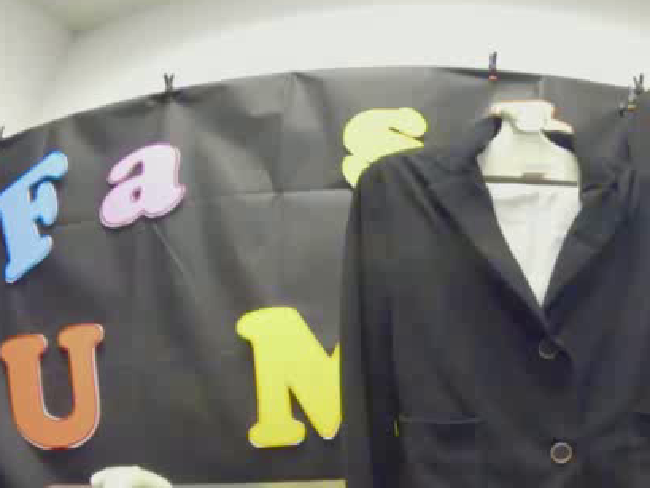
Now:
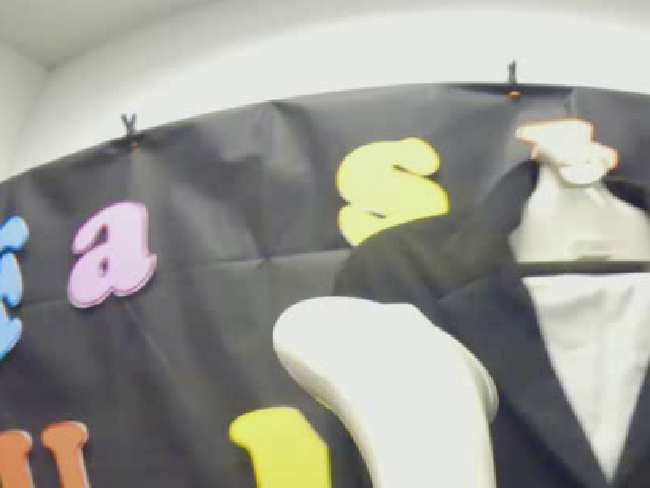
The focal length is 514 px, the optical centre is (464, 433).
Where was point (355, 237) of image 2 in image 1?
[354, 178]
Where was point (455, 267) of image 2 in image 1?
[440, 169]
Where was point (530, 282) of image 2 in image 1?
[489, 185]
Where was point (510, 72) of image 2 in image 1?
[492, 60]
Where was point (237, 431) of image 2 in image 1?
[243, 326]
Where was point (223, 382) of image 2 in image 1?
[234, 288]
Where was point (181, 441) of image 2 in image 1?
[191, 336]
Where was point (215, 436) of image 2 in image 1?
[222, 332]
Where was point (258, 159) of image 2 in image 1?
[278, 116]
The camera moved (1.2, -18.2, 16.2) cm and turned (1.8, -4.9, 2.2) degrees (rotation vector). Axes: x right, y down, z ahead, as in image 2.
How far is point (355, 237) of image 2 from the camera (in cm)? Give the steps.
Same point in image 1: (354, 178)
Lens distortion: too large to triangulate
Depth ≈ 77.8 cm
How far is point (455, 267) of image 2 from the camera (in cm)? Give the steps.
Same point in image 1: (440, 169)
Lens distortion: too large to triangulate
Depth ≈ 35.5 cm
